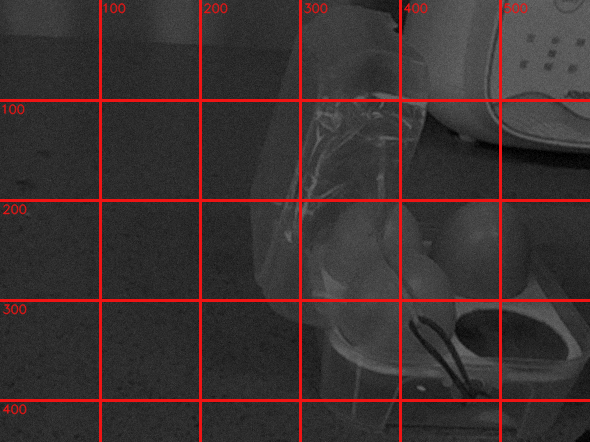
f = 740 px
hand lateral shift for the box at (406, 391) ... 2.5 inches right
